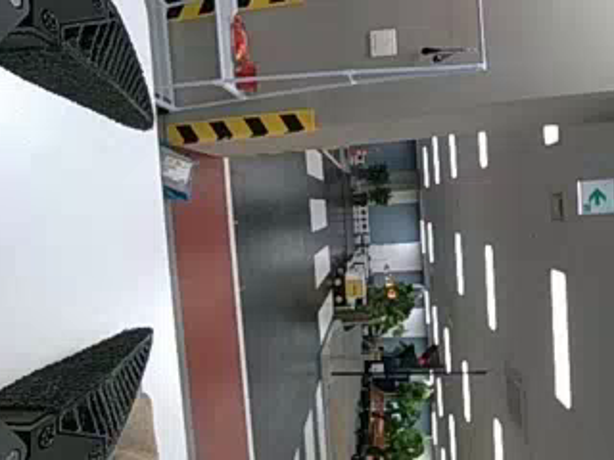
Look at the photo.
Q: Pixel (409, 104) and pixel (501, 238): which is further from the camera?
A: Pixel (501, 238)
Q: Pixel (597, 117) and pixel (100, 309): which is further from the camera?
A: Pixel (597, 117)
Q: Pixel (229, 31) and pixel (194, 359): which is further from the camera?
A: Pixel (194, 359)
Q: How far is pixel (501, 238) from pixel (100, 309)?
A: About 18.9 feet
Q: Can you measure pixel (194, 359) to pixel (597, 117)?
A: About 8.9 feet
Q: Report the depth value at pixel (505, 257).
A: About 17.7 feet
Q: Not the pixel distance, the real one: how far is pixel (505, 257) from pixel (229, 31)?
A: About 15.7 feet
